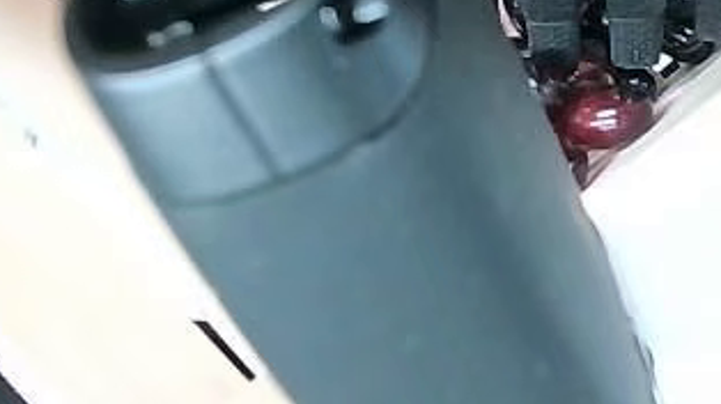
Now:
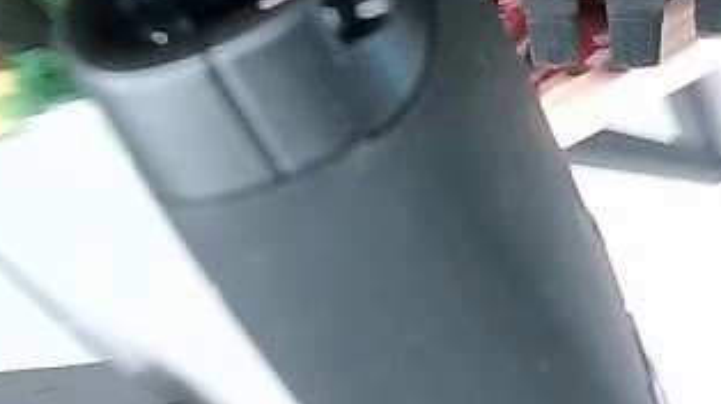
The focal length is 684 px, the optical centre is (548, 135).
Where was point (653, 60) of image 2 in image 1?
moved
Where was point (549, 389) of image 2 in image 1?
on the gripper
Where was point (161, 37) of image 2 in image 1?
on the gripper
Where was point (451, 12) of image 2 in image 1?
on the gripper
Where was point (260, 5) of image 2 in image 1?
on the gripper
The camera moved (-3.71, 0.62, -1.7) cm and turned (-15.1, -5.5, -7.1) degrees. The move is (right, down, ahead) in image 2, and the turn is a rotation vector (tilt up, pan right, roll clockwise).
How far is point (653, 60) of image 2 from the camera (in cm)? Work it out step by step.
In image 1: it moved, so can't triangulate
Depth by eye ≈ 14.4 cm
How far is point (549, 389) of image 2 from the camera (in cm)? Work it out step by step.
In image 1: it moves with the camera, so can't triangulate
Depth by eye ≈ 7.1 cm
